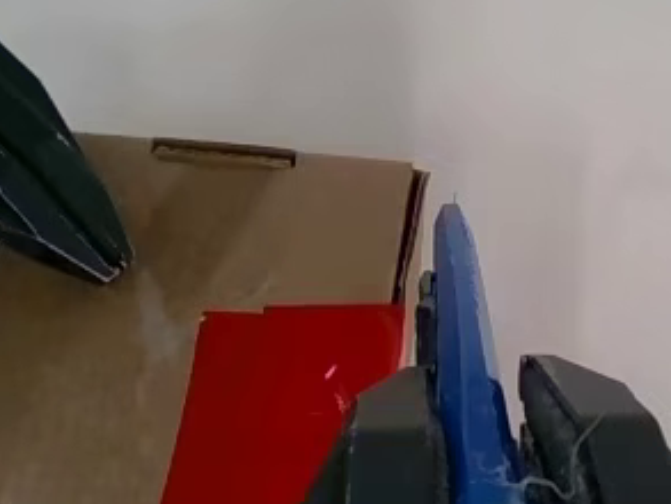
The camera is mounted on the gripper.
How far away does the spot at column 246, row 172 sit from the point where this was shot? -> ~21.1 centimetres
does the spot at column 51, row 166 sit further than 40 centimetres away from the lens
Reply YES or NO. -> NO
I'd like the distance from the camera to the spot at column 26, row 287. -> ~19.9 centimetres
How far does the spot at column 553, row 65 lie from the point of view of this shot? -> ~29.8 centimetres
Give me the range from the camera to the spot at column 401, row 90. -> ~29.8 centimetres
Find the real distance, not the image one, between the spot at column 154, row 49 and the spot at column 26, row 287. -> ~13.8 centimetres
